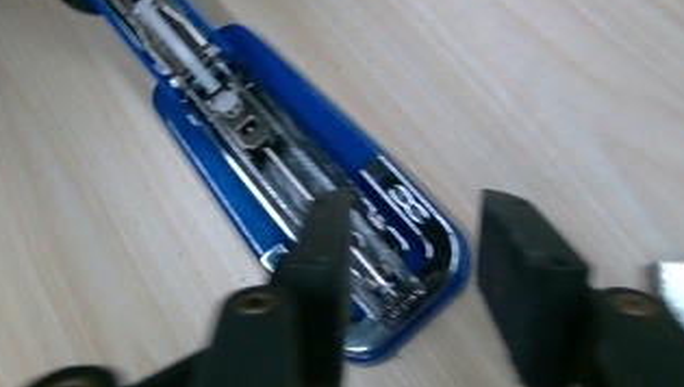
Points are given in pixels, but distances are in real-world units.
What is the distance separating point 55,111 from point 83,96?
1.4cm

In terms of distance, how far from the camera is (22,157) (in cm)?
20.6

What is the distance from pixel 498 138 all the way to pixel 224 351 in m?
0.131

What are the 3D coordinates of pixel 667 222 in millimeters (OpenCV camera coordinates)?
(105, 9, 144)

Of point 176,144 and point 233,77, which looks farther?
point 176,144

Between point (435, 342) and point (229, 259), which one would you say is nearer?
point (435, 342)

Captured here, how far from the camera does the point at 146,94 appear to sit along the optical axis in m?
0.201

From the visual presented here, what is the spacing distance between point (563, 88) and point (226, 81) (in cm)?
11.7

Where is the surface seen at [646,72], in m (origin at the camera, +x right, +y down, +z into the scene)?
(0.107, -0.042, 0.158)

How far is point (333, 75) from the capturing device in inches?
7.25

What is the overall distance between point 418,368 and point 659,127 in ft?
0.376

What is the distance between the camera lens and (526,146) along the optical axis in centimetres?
16.1

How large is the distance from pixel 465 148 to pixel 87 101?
0.158 m

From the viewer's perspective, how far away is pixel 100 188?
0.194m

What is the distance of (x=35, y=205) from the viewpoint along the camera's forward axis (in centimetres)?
19.9

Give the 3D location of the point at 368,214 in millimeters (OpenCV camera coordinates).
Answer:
(9, 7, 152)

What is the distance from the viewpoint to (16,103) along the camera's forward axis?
21.4cm

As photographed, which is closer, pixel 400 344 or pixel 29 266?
pixel 400 344

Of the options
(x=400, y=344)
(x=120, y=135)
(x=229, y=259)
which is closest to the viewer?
(x=400, y=344)

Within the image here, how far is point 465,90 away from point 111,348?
160mm

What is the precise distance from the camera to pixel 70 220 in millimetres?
194

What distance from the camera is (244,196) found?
0.543 feet

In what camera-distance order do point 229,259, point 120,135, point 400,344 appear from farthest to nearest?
point 120,135, point 229,259, point 400,344
